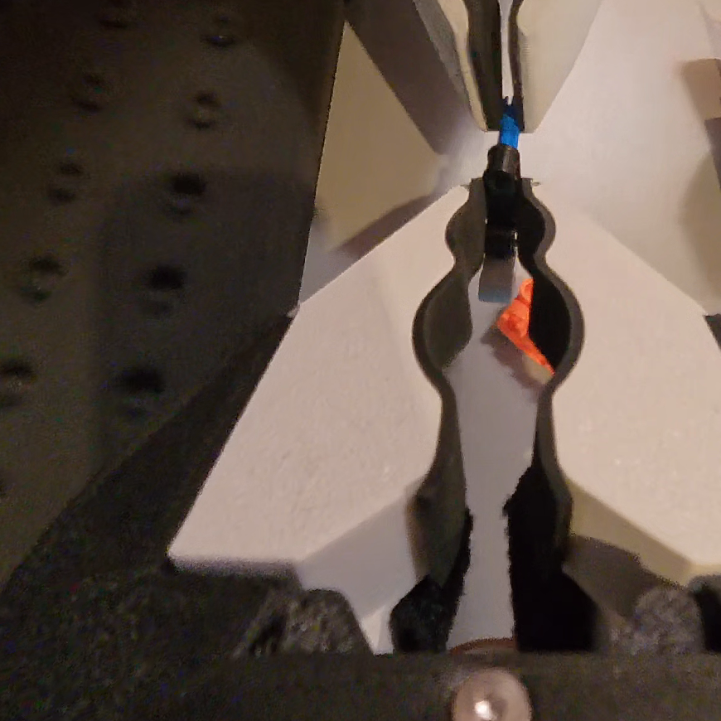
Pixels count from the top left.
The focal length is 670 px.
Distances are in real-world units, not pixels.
Prompt: So how far is pixel column 390, row 159 from pixel column 45, row 543?
Response: 133mm.

Prompt: Pick the nearer of pixel column 160, row 508 and pixel column 390, row 159.
Response: Pixel column 160, row 508.

Prompt: Along the viewing direction, how far away is pixel column 45, row 543?
Response: 76mm.

Prompt: please estimate depth for pixel column 236, row 47
Response: 160mm.

